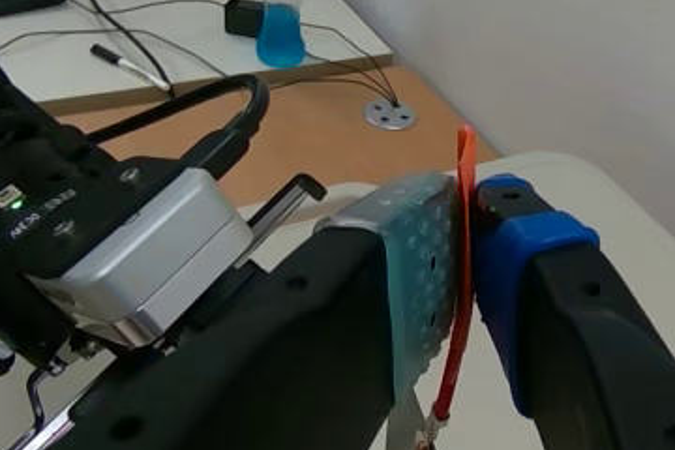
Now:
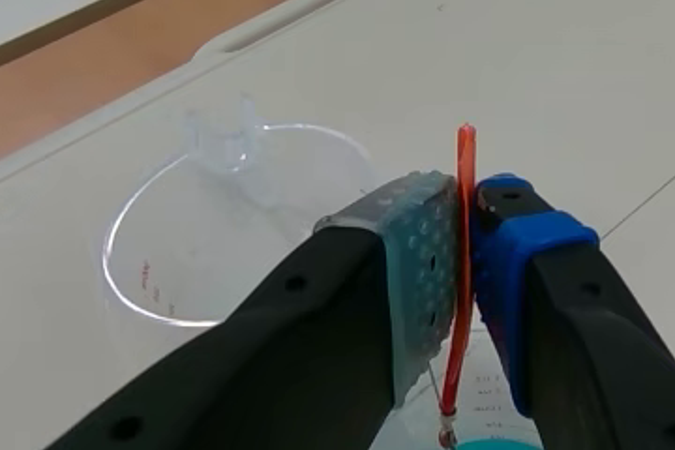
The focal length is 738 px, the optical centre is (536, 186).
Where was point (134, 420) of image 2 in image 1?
on the gripper
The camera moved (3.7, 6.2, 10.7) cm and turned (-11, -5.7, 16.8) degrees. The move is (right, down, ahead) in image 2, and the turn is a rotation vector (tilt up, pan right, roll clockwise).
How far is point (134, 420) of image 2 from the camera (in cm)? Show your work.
In image 1: it moves with the camera, so can't triangulate
Depth by eye ~ 6.5 cm
